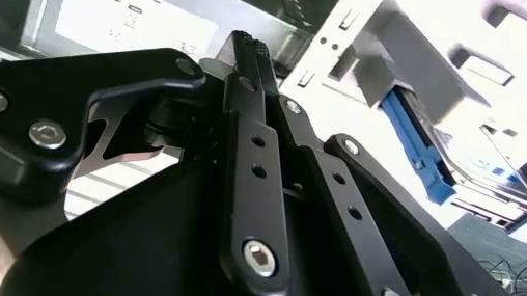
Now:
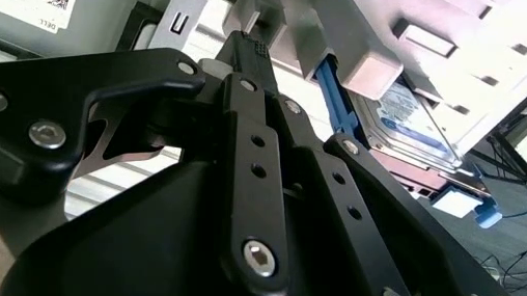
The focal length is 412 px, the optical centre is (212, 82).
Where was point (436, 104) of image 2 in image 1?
[494, 131]
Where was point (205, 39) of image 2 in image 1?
hidden
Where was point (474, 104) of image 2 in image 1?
[524, 128]
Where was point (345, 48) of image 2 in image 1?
[427, 87]
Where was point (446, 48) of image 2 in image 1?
[504, 77]
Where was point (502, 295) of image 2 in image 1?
on the gripper
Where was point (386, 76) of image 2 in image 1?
[477, 119]
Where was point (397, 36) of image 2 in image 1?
[458, 67]
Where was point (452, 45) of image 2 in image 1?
[510, 74]
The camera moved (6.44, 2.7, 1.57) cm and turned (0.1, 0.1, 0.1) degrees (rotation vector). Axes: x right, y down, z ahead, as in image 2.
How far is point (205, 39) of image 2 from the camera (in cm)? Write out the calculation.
Match in image 1: hidden, so can't triangulate
Depth ≈ 39.5 cm
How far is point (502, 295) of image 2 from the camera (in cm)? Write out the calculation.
Match in image 1: it moves with the camera, so can't triangulate
Depth ≈ 8.4 cm
